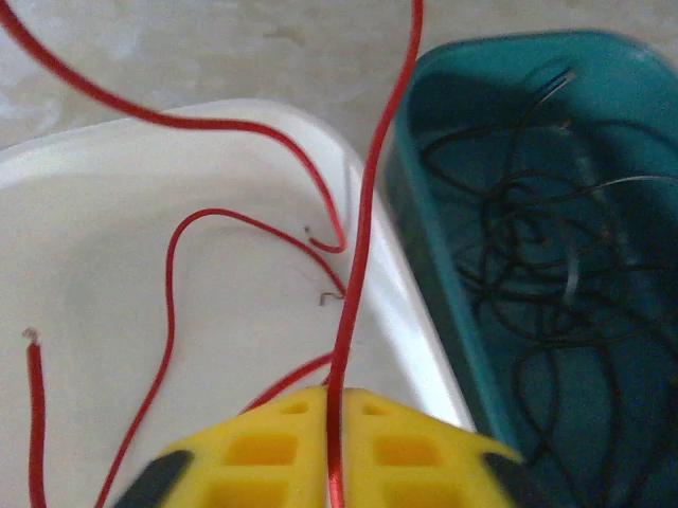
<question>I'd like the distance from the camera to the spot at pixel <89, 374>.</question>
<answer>18.9 centimetres</answer>
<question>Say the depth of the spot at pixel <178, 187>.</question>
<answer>19.9 centimetres</answer>
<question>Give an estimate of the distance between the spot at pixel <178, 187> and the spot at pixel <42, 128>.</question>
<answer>9.6 centimetres</answer>
